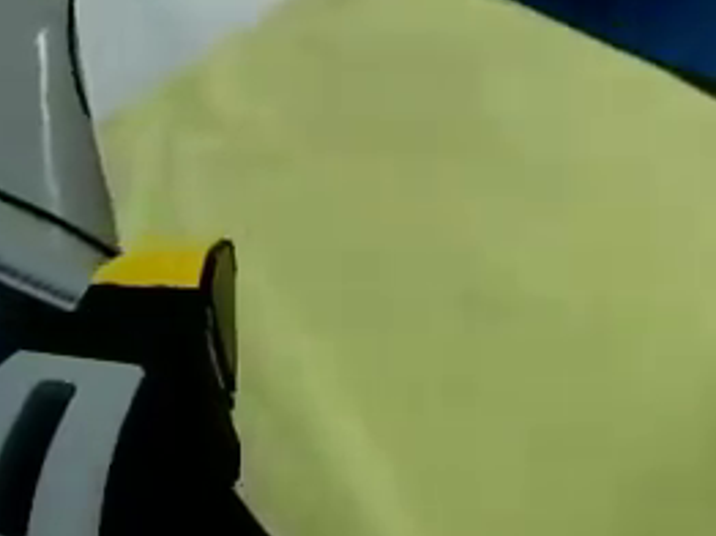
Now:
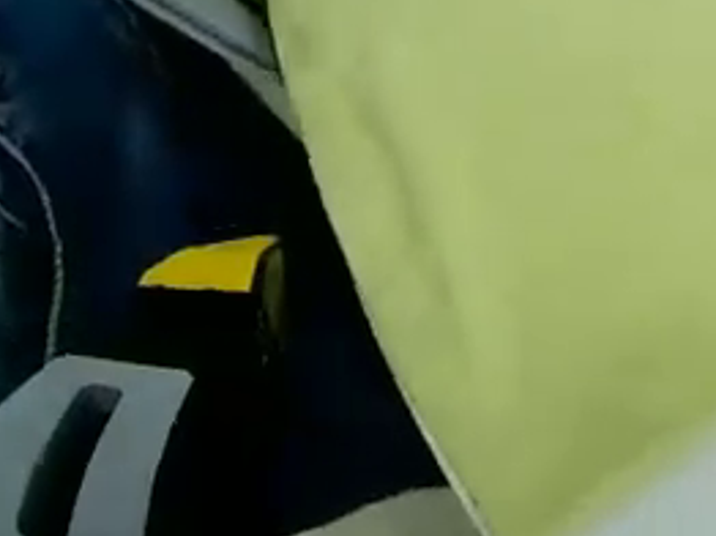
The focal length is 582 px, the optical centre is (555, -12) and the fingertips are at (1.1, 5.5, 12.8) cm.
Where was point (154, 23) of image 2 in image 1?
[14, 296]
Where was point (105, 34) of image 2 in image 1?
out of view
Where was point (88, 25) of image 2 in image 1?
out of view
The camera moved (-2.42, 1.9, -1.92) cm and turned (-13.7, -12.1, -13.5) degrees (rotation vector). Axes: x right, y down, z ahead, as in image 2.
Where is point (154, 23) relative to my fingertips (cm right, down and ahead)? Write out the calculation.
Same point in image 1: (14, 296)
Lens distortion: too large to triangulate
Depth by eye ≈ 22.3 cm
Right of the camera ≈ -18.6 cm
Down from the camera ≈ 1.6 cm
From the fingertips = (right, down, depth) − fingertips = (-18.6, 1.6, 22.3) − (1.1, 5.5, 12.8) = (-19.7, -3.9, 9.5) cm
Is that point where the fingertips would close? no
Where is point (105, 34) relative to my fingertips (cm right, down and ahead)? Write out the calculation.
Same point in image 1: out of view, so can't triangulate
Depth by eye ≈ 18.1 cm
Right of the camera ≈ -18.0 cm
Down from the camera ≈ 1.8 cm
From the fingertips = (right, down, depth) − fingertips = (-18.0, 1.8, 18.1) − (1.1, 5.5, 12.8) = (-19.1, -3.7, 5.3) cm
Is that point where the fingertips would close? no
